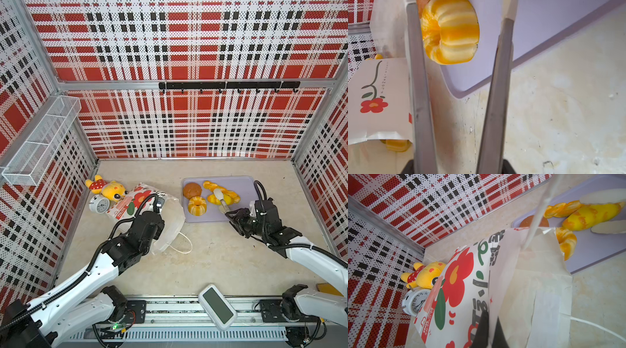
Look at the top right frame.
Q1. How much greater is the camera distance to the spot at pixel (350, 45) than to the spot at pixel (432, 14)? Tell me briefly.
A1. I'd say 18.8 in.

Q2. How far is the spot at pixel (479, 44) from where the picture was taken? Tell me briefly.
A2. Around 9.8 in.

Q3. Distance from the spot at pixel (595, 123) to the spot at pixel (558, 17)? Tell me briefly.
A3. Looks like 3.4 in.

Q4. Work out how far the spot at pixel (381, 105) is from the camera's viewpoint. Tell me briefly.
A4. About 11.0 in from the camera.

Q5. distance camera the spot at pixel (598, 21)
Tell me briefly.
A5. Somewhere near 5.8 in.

Q6. The spot at pixel (350, 45) and the spot at pixel (381, 105): distance? Tell me briefly.
A6. approx 24.3 in

